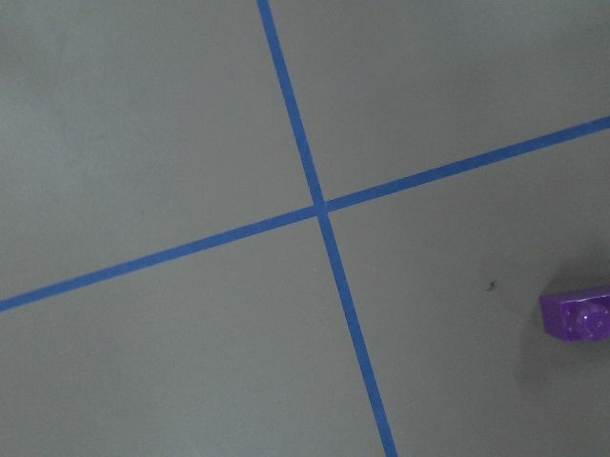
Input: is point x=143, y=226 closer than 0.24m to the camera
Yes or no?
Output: no
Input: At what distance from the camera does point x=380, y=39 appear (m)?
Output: About 0.389m from the camera.
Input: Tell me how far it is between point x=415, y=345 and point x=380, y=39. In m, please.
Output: Approximately 0.267m.
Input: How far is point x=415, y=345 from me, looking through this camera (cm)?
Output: About 37.8cm from the camera.
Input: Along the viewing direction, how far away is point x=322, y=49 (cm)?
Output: Point x=322, y=49 sits about 39.4cm away.
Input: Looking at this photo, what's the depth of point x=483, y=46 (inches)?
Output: Roughly 14.9in.
